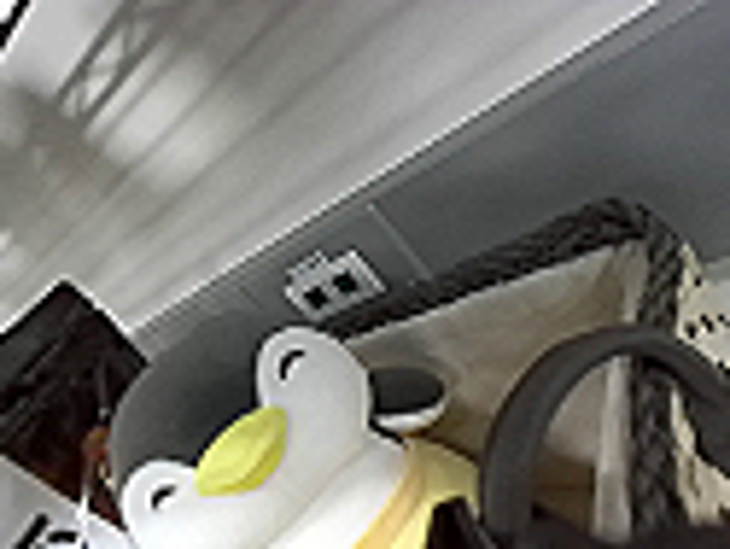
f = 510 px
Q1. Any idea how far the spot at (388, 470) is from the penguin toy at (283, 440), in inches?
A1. about 1.8 inches

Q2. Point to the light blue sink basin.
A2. can't see any light blue sink basin

